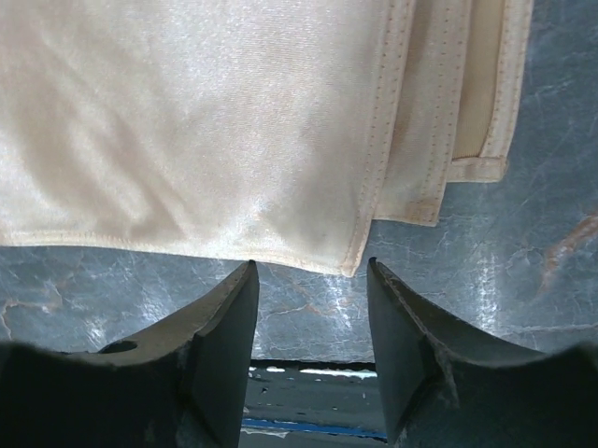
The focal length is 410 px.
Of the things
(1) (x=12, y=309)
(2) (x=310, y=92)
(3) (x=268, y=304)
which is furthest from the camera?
(1) (x=12, y=309)

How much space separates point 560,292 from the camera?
159 millimetres

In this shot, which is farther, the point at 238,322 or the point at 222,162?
the point at 222,162

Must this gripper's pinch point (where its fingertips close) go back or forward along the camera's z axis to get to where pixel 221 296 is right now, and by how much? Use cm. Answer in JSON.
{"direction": "back", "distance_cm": 4.1}

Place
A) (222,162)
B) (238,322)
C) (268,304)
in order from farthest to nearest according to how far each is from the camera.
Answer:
(268,304) → (222,162) → (238,322)

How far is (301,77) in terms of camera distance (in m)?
0.130

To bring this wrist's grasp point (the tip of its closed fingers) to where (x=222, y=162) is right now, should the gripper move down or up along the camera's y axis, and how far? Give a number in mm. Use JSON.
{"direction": "up", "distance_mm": 41}

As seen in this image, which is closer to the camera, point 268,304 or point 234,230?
point 234,230

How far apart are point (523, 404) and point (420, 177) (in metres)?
0.109

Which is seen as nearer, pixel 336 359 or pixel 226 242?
pixel 226 242

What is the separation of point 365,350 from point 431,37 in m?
0.151

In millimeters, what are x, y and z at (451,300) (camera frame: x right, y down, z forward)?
(67, 34, 175)

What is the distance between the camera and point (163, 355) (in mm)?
66

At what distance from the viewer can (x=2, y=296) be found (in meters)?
0.259

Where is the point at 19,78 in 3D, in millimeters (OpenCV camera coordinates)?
(-106, -55, 157)

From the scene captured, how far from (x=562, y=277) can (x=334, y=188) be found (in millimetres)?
98

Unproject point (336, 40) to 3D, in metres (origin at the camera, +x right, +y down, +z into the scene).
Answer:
(0.012, -0.056, 0.122)

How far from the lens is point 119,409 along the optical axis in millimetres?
51

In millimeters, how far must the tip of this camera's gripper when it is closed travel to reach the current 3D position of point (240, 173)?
46

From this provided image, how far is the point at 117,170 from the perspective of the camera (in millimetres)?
172

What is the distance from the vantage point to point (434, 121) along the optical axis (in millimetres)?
130

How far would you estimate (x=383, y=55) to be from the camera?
4.74 inches

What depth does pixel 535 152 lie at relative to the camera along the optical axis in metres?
0.129

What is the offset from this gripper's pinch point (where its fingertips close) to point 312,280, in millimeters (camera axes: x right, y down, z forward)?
(1, 9, 38)

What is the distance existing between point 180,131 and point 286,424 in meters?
0.209

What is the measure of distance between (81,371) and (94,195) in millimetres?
158
